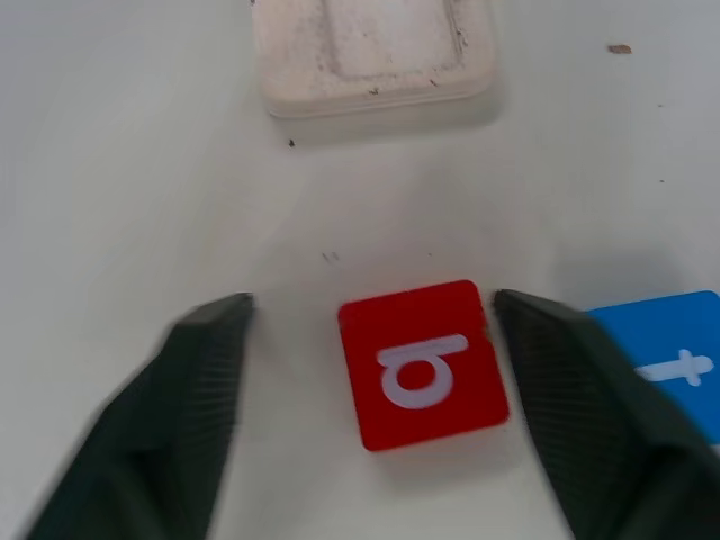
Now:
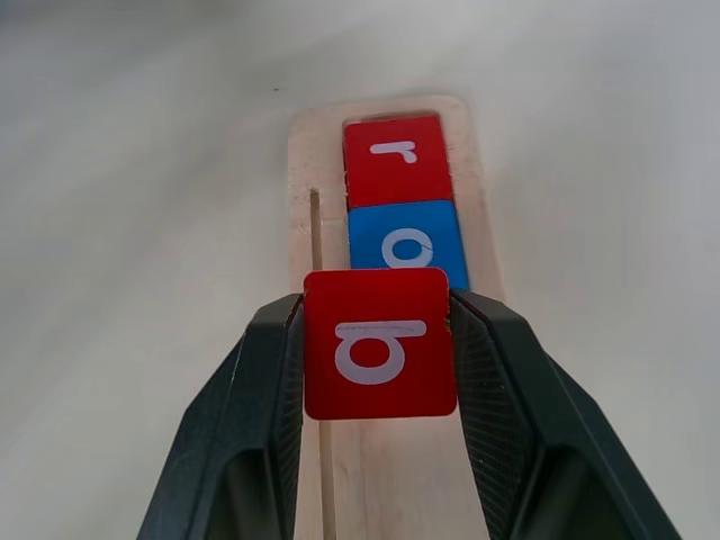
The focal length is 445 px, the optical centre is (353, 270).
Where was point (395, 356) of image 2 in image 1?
moved
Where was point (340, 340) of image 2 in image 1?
moved
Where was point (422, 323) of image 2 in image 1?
moved
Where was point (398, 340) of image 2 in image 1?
moved
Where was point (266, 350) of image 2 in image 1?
on the gripper
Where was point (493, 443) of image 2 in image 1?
on the gripper
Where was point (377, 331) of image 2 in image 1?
moved
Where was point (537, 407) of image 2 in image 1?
on the gripper
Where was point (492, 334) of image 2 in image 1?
on the gripper
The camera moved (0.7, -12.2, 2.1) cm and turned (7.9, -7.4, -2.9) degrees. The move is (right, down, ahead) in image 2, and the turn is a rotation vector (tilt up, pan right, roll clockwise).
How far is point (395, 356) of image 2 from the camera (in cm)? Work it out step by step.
Same point in image 1: it moved, so can't triangulate
Estimated depth: about 9.4 cm
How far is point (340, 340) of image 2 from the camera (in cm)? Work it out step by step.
Same point in image 1: it moved, so can't triangulate
Estimated depth: about 9.5 cm
